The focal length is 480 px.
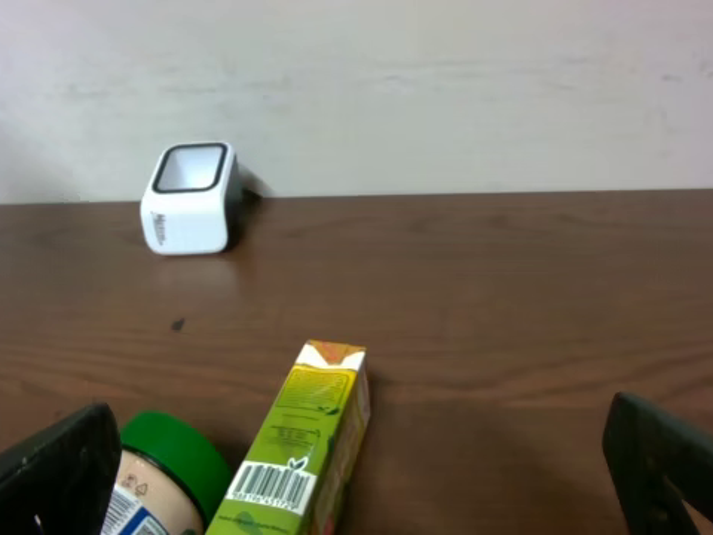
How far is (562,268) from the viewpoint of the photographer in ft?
1.460

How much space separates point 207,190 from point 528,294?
32.2cm

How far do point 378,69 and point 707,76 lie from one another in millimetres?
353

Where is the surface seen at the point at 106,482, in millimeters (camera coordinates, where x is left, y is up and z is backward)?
(47, -41, -90)

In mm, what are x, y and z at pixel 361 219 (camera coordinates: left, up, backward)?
(-6, 56, -558)

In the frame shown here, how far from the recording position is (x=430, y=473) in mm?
271

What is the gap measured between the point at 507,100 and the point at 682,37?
0.181m

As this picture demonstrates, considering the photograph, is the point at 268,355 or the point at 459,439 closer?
the point at 459,439

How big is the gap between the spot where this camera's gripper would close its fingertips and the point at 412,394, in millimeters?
237

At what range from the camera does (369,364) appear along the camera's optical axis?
350 mm

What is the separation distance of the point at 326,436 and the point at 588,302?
274mm

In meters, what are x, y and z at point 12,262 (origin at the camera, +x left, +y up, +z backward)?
(0.375, 0.005, -0.519)

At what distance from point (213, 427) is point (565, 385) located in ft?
0.763

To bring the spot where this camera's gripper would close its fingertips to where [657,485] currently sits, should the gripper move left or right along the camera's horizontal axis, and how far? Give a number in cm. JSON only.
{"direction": "right", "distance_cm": 5.2}

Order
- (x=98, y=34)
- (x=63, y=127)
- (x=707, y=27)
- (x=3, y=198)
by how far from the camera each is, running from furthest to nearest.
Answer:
(x=3, y=198) → (x=63, y=127) → (x=98, y=34) → (x=707, y=27)

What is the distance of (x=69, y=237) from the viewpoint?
566 mm

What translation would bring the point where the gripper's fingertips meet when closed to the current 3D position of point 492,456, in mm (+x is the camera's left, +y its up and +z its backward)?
(-79, -75, -183)

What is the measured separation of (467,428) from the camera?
0.296m

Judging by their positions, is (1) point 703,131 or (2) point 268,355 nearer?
(2) point 268,355

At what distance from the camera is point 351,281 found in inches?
17.58

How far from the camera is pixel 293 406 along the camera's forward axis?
0.796ft

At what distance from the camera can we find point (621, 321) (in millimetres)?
375

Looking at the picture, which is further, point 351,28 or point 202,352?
point 351,28

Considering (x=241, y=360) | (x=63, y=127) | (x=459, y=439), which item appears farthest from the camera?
(x=63, y=127)

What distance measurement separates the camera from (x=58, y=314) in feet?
1.408

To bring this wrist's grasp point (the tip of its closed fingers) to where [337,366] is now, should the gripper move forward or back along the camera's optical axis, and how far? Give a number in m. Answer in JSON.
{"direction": "forward", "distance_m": 0.171}

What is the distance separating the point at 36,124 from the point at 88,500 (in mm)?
674
